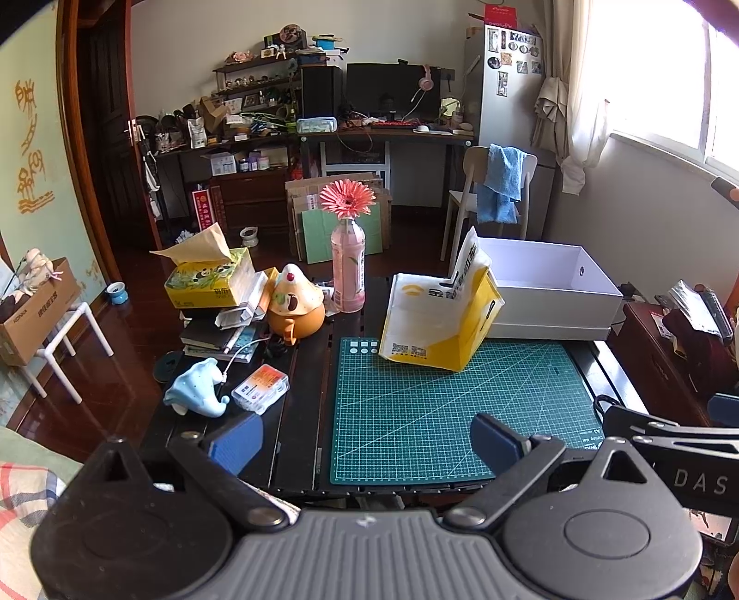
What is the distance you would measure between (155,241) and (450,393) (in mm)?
2367

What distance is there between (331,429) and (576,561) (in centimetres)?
46.7

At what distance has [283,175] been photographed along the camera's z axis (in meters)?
1.931

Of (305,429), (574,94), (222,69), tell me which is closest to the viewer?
(305,429)

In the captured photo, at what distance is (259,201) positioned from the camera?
203.7 cm

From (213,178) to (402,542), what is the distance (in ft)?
7.908

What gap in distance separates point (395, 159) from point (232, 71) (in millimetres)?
1360

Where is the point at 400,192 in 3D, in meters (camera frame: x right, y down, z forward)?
(0.238, -1.033, 2.329)

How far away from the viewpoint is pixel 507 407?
0.513 m

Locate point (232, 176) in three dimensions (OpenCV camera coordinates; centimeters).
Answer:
(-87.6, -102.6, 193.0)

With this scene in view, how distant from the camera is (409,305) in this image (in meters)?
0.725

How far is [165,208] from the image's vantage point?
6.959 feet

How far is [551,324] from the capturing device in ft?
1.963

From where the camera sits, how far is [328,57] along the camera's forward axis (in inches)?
58.02

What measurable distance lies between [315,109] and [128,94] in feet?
4.234

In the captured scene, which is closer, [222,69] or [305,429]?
[305,429]

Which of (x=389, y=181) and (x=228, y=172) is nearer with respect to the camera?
(x=228, y=172)

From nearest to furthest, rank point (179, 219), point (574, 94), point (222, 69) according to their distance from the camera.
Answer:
point (574, 94) < point (222, 69) < point (179, 219)

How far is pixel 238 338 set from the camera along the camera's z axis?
1.931 ft

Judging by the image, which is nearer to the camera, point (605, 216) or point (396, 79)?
point (605, 216)

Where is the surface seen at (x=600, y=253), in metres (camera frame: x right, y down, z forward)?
(1.151, -0.402, 1.378)

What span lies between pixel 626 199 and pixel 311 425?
156.6 cm

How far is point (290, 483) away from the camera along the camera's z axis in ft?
1.373
